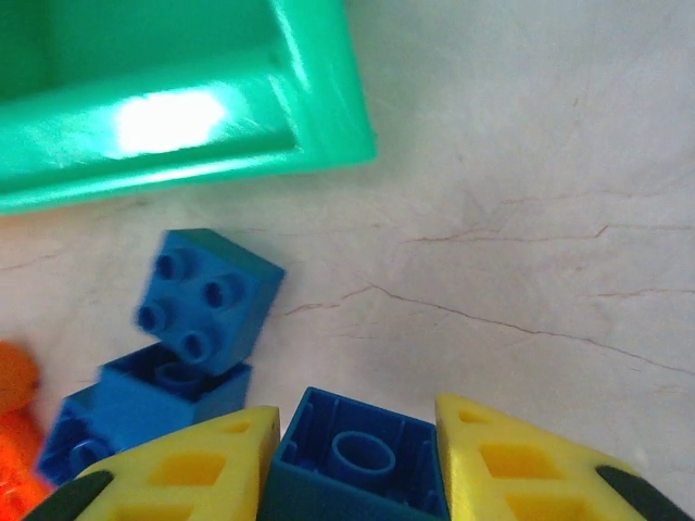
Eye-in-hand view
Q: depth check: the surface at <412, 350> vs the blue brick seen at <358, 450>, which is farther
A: surface at <412, 350>
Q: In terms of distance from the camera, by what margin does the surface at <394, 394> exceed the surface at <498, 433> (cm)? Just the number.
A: 5.3
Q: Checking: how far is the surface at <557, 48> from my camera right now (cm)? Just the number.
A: 10.4
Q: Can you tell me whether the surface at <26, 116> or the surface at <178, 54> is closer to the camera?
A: surface at <26, 116>
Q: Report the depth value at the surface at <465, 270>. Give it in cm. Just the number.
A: 11.6
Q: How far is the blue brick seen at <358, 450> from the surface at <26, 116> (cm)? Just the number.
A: 10.0
